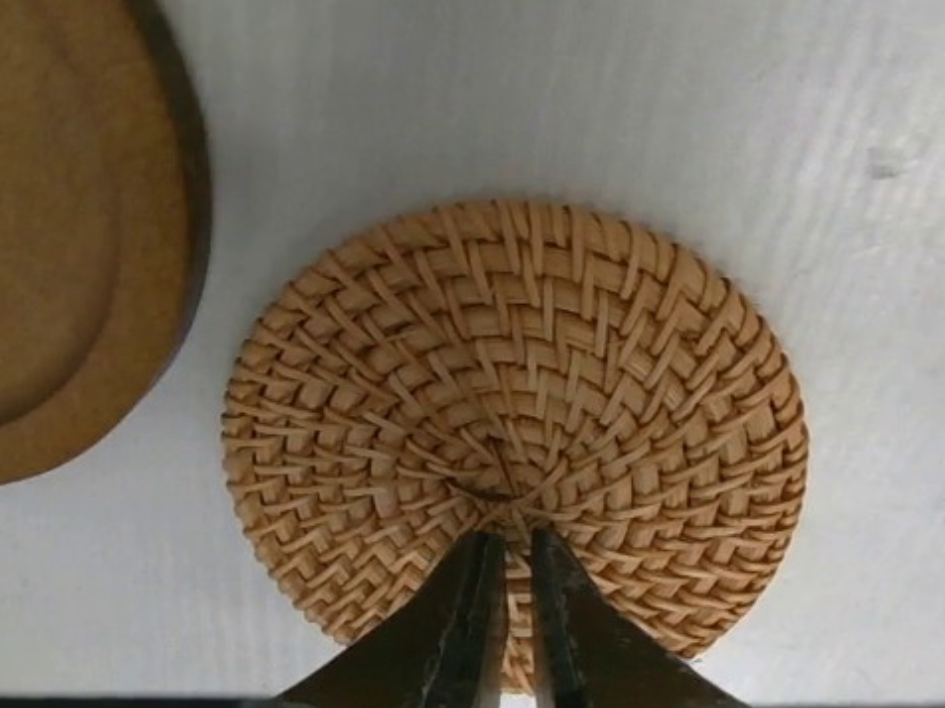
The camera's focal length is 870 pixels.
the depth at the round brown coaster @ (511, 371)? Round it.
The round brown coaster @ (511, 371) has a depth from the camera of 5 inches.
